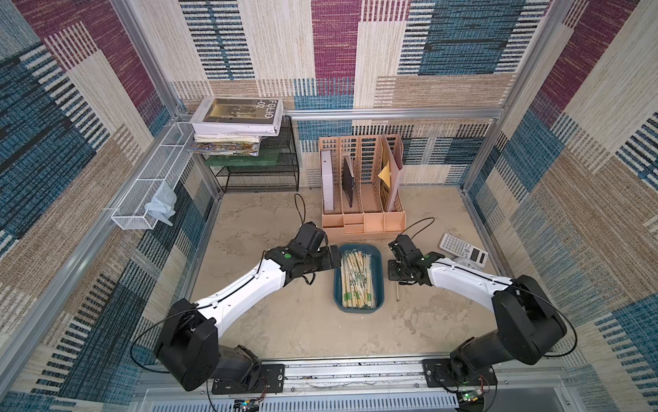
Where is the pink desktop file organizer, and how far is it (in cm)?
(362, 187), 124.7 cm
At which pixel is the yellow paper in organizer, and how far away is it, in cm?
(385, 174), 90.8 cm
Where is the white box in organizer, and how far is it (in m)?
(327, 170), 1.006 m
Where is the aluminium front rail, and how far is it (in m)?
(401, 378), 0.753 m
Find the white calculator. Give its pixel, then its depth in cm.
(455, 246), 101.7 cm
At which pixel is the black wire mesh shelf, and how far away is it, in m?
(280, 177), 1.227 m
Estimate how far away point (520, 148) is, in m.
0.91
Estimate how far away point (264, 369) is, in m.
0.77
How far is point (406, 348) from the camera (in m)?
0.80
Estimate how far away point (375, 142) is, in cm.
106.5
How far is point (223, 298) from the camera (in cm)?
47.2
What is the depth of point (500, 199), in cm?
103.5
